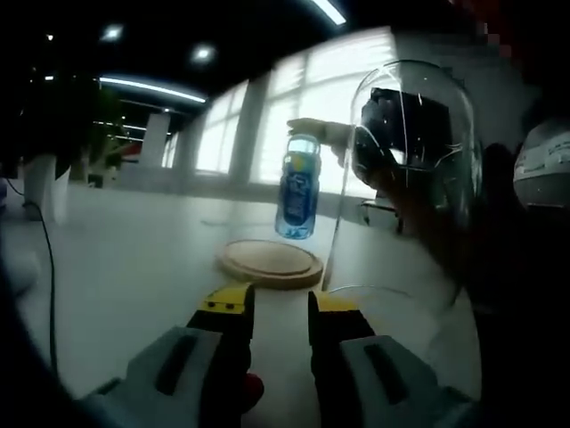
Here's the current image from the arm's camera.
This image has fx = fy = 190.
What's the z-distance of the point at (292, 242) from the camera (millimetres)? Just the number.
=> 475
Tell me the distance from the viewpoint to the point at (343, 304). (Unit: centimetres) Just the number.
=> 9.4
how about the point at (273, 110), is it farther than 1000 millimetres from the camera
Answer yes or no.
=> Yes.
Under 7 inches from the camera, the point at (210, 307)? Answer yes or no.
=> Yes.
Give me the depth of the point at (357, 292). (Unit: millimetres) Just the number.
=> 233
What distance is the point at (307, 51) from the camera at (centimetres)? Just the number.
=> 176.7
